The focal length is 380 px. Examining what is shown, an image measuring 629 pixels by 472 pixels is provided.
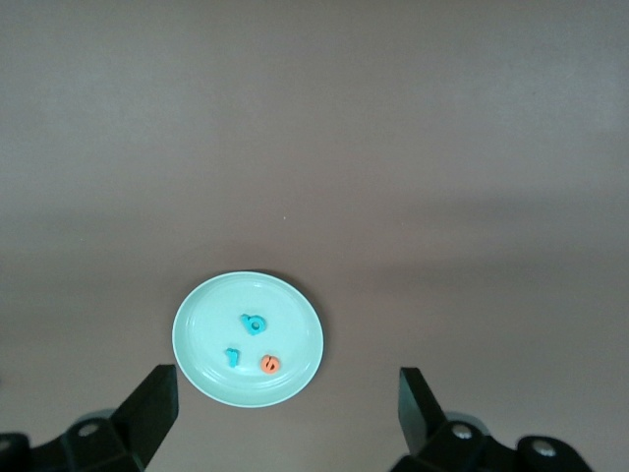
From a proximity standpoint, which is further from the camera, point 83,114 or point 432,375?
point 432,375

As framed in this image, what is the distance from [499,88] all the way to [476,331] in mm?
311

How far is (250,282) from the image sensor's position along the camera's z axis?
1.622ft

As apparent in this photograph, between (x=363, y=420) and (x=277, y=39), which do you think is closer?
(x=277, y=39)

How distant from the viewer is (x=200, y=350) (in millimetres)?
518

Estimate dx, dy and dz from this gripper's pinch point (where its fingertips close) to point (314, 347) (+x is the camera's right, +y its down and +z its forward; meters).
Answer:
(0.007, 0.086, 0.340)

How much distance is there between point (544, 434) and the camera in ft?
1.82

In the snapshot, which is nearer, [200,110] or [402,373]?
[402,373]

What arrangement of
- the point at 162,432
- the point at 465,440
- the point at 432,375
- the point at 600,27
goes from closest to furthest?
the point at 465,440, the point at 162,432, the point at 600,27, the point at 432,375

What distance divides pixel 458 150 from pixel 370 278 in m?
0.19

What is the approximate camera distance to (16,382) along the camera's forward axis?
544mm

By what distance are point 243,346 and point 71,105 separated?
36.8 cm

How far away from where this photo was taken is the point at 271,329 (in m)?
0.51

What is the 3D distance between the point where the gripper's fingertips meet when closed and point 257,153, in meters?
0.34

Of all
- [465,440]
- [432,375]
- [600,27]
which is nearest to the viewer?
[465,440]

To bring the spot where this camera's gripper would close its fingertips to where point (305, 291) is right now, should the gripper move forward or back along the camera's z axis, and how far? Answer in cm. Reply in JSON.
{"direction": "forward", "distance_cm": 34.0}

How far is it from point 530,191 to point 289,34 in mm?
343

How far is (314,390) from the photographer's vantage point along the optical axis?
1.779ft

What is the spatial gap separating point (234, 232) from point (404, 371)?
14.68 inches

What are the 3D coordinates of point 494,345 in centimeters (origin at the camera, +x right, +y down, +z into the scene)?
(24.4, 14.8, 51.9)

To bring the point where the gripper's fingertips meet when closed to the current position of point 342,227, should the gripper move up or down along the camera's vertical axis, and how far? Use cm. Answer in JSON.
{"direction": "up", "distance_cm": 7.2}

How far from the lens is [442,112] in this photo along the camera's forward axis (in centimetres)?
44.5

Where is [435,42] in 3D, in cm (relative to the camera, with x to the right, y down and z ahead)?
(13.5, -22.0, 42.7)

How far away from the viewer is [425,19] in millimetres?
421

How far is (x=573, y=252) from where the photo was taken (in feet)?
1.59

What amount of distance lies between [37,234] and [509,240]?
1.991 ft

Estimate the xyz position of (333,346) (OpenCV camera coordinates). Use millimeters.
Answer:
(23, 150, 524)
